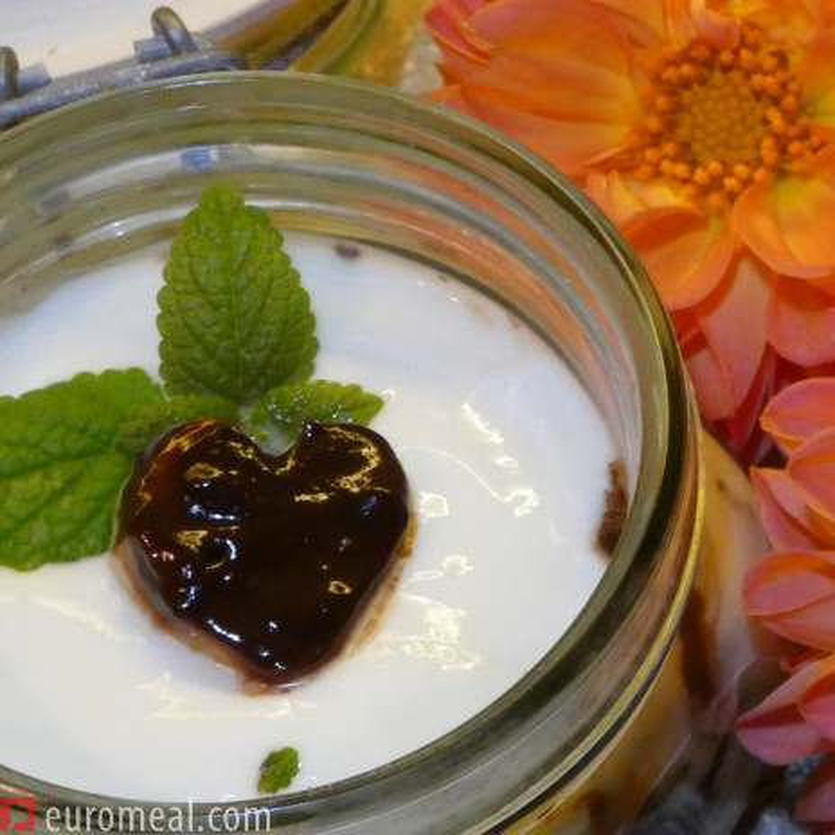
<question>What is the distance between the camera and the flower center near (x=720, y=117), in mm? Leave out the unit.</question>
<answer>248</answer>
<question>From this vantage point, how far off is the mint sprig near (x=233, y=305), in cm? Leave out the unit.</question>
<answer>24.0</answer>
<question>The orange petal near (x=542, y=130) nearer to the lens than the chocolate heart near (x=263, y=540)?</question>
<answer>no</answer>
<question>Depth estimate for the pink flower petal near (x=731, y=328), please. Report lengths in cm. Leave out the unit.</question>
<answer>24.6</answer>
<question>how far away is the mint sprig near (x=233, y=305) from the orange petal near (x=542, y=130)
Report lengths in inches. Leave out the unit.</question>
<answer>1.7</answer>
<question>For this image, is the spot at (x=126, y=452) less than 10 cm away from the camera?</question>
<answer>no</answer>
